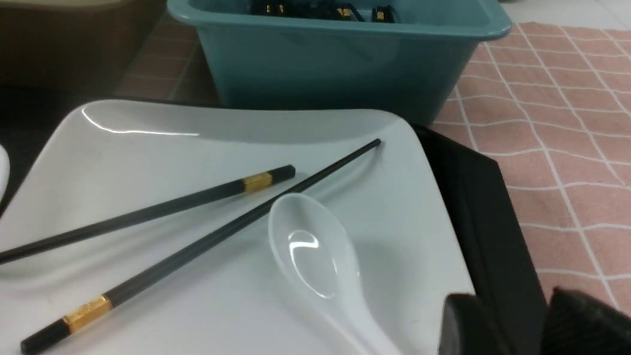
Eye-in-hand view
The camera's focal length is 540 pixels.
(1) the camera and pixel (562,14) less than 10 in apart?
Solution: no
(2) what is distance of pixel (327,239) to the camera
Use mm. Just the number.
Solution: 323
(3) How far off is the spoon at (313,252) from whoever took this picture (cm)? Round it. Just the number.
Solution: 31
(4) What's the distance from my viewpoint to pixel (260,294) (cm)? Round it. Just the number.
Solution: 29
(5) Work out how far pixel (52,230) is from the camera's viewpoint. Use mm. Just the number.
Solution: 316
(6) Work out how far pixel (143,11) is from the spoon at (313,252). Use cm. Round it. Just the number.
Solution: 26
